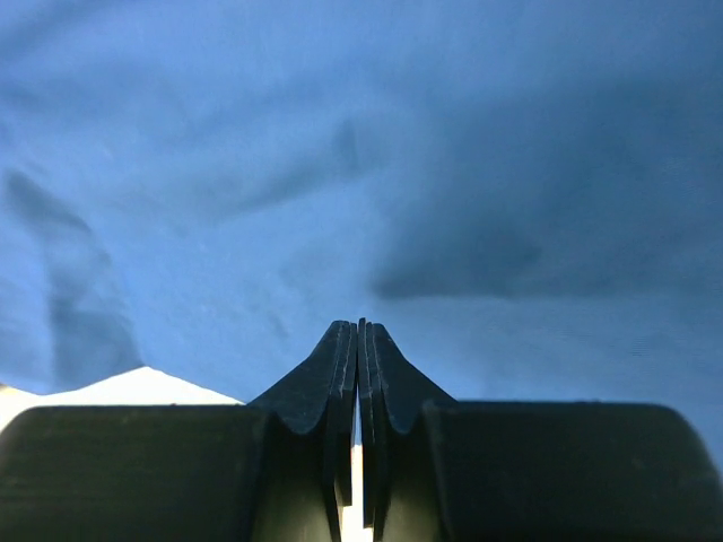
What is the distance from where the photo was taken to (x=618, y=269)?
4.98 inches

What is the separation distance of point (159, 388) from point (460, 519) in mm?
303

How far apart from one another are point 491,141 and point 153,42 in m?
0.107

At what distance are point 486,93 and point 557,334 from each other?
0.276 feet

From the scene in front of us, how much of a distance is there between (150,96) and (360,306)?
4.15 inches

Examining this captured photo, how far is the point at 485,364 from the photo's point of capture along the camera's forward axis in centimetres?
17.1

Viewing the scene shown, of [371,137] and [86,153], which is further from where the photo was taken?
[86,153]

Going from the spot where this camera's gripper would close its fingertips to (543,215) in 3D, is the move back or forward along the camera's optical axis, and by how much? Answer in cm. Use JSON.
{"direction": "back", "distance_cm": 2.4}

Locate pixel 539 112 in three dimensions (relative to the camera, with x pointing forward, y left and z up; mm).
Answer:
(109, -44, 39)

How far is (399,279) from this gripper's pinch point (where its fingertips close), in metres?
0.025

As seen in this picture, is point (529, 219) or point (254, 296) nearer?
point (529, 219)

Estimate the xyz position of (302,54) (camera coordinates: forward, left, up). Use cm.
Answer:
(12.1, 1.6, 5.9)

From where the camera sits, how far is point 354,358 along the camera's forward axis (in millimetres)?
114

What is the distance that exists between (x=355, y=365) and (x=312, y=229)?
6.4 cm

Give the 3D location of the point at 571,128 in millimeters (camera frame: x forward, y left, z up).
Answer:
(108, -52, 35)

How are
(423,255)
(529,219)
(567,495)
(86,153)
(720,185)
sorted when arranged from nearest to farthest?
(567,495)
(720,185)
(529,219)
(423,255)
(86,153)

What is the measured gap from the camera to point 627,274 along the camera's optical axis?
0.127 metres

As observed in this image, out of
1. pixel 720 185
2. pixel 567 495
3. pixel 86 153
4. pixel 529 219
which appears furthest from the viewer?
pixel 86 153

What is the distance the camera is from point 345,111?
5.02 inches

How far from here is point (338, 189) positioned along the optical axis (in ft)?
0.475

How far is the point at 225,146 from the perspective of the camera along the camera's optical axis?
150 mm

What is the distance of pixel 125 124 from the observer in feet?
0.528

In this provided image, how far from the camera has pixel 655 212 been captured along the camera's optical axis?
11.3cm

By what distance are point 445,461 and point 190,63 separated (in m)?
0.142

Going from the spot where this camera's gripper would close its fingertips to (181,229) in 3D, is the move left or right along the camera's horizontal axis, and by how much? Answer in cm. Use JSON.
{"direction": "left", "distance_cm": 7.2}

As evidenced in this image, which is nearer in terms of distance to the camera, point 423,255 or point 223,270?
point 423,255

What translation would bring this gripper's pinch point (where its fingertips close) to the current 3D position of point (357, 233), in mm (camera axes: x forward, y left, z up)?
(4, -2, 31)
